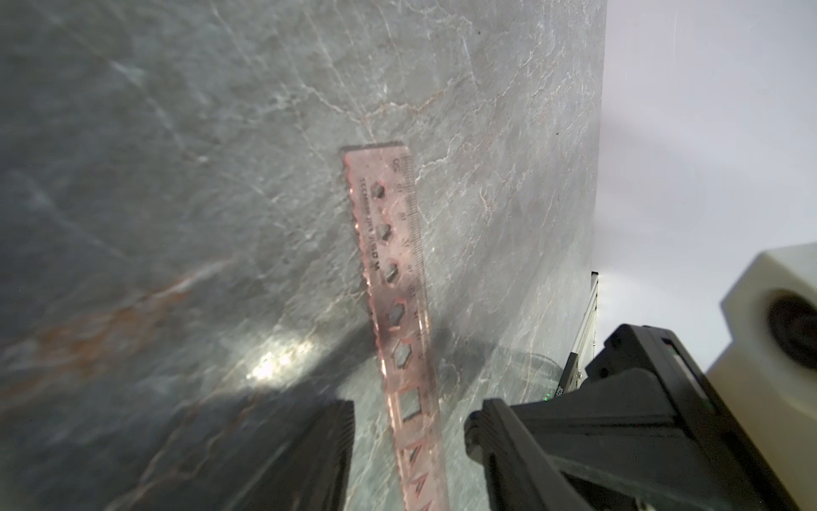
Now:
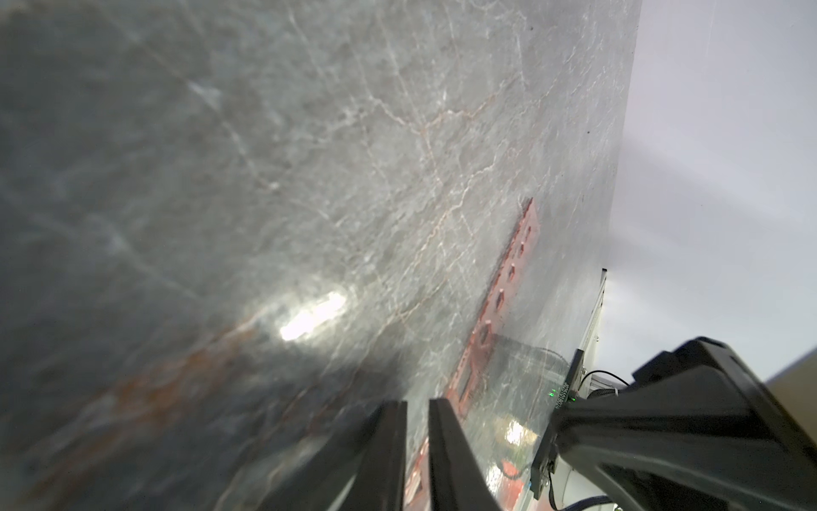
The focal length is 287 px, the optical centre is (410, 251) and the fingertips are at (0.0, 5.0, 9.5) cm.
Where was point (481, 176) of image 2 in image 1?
[433, 167]
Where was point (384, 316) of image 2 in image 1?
[332, 294]
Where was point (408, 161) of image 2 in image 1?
[349, 146]
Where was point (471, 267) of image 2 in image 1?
[430, 254]
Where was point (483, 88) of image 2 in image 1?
[428, 85]
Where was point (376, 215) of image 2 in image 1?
[316, 195]
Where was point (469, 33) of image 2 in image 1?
[409, 33]
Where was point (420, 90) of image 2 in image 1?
[357, 82]
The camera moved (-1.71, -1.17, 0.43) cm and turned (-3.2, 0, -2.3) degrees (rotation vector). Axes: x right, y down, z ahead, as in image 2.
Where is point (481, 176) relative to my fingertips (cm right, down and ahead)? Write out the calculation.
In image 1: (433, 167)
Lens distortion: small
Without the rotation = (433, 167) rotated by (3.2, 0, 2.3) degrees = (437, 150)
Shift in x = 437 - 481 = -44 px
Pixels from centre = 437 - 410 = 27 px
Depth = (focal length * move right - pixels from centre * move ahead) / shift = (287 * (-1.71) - 27 * 0.43) / (-44) = (-490.77 - 11.61) / (-44) = -502.38 / (-44) = 11.4 cm
Right of the camera: about 2.8 cm
Down from the camera: about -2.8 cm
Offset = (right, down, depth) - fingertips = (2.8, -2.8, 11.4) - (0.0, 5.0, 9.5) = (2.8, -7.8, 1.9) cm
Would the fingertips close on that exact spot? no
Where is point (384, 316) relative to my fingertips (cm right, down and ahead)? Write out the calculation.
In image 1: (332, 294)
Lens distortion: small
Without the rotation = (332, 294) rotated by (3.2, 0, 2.3) degrees = (331, 275)
Shift in x = 331 - 384 = -53 px
Pixels from centre = 331 - 410 = -79 px
Depth = (focal length * move right - pixels from centre * move ahead) / shift = (287 * (-1.71) - (-79) * 0.43) / (-53) = (-490.77 - (-33.97)) / (-53) = -456.8 / (-53) = 8.6 cm
Right of the camera: about -0.8 cm
Down from the camera: about 1.8 cm
Offset = (right, down, depth) - fingertips = (-0.8, 1.8, 8.6) - (0.0, 5.0, 9.5) = (-0.8, -3.2, -0.9) cm
Would the fingertips close on that exact spot? no
